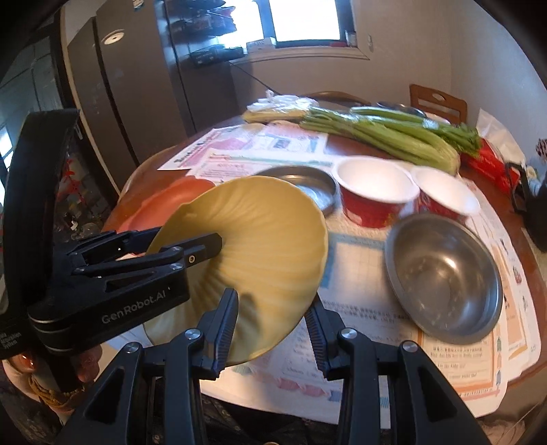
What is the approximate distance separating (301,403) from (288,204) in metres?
0.15

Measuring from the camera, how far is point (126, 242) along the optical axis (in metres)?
0.14

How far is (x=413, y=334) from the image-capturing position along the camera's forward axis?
0.14 meters

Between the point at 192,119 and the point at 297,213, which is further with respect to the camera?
the point at 192,119

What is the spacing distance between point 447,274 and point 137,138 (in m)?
1.38

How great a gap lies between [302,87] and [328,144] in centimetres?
107.7

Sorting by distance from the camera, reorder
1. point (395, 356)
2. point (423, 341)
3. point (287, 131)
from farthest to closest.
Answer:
point (287, 131), point (423, 341), point (395, 356)

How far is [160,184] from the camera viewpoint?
39.0 centimetres

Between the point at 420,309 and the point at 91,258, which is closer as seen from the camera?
the point at 91,258

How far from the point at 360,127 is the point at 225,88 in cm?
112.3

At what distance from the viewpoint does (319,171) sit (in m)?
0.30

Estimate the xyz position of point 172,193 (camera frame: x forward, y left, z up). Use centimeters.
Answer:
(30.7, 15.9, 7.5)

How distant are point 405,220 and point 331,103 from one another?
1.32m

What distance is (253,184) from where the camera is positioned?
0.541ft

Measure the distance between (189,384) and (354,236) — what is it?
21.8 centimetres

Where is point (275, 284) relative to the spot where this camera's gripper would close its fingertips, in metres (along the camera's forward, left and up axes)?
(-0.003, -0.002, 0.009)

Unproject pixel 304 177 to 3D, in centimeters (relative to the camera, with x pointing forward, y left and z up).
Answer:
(31.6, -5.2, 9.7)

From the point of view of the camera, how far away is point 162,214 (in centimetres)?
29.2

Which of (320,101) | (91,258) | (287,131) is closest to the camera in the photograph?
(91,258)

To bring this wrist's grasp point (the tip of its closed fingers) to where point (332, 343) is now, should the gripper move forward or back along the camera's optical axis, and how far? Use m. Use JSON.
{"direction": "back", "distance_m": 0.057}

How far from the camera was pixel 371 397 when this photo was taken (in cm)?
4.3

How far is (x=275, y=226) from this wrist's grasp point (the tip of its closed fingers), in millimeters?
50

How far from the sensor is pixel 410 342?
64mm

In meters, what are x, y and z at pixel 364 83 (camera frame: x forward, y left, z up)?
(0.971, -0.597, 1.005)

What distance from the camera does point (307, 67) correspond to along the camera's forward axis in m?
1.00

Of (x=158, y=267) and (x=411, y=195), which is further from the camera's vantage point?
(x=411, y=195)

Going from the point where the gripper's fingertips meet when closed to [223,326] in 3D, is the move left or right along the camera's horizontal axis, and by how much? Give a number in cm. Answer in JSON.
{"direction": "left", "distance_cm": 2.2}
